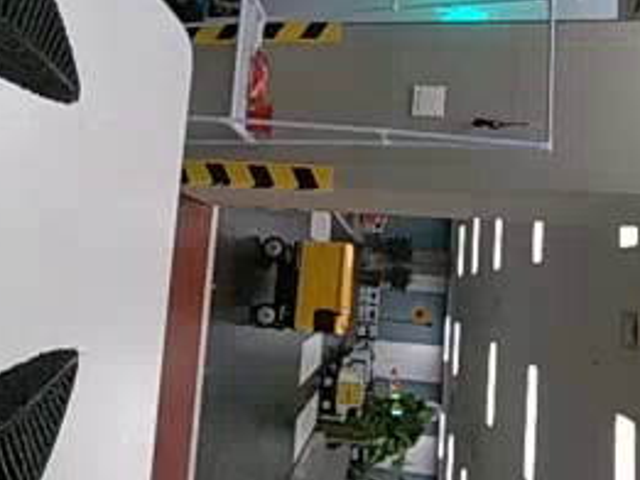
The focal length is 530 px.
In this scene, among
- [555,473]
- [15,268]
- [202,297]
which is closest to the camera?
[15,268]

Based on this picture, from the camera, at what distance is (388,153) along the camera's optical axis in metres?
2.16

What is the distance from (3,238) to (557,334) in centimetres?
585.4

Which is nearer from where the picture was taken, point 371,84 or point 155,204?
point 155,204

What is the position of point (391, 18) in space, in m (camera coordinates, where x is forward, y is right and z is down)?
(2.249, 0.299, -0.943)

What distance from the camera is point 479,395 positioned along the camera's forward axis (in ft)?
31.32

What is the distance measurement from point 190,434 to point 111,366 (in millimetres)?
2704

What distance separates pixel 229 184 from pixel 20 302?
191.0 centimetres

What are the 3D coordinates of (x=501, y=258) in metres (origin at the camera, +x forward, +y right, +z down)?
(8.346, 2.767, 0.279)

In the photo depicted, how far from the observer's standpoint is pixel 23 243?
0.37 meters

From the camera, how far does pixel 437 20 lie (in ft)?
7.21

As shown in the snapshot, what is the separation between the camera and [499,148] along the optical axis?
6.764 ft

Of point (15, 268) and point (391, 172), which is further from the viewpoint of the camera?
point (391, 172)

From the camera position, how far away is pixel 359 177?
217.1 cm

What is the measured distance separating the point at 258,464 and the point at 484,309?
6076 millimetres

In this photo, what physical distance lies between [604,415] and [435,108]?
326.3cm

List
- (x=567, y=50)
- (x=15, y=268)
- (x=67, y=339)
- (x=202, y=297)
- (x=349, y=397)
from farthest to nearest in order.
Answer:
1. (x=349, y=397)
2. (x=202, y=297)
3. (x=567, y=50)
4. (x=67, y=339)
5. (x=15, y=268)

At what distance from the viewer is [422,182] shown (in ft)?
6.99

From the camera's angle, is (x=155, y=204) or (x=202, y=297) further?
(x=202, y=297)

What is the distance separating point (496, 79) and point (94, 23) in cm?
196.4

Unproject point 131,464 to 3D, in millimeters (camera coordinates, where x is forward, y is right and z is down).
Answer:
(566, -204, 243)

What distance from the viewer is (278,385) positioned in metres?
5.33

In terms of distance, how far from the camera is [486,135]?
2124mm
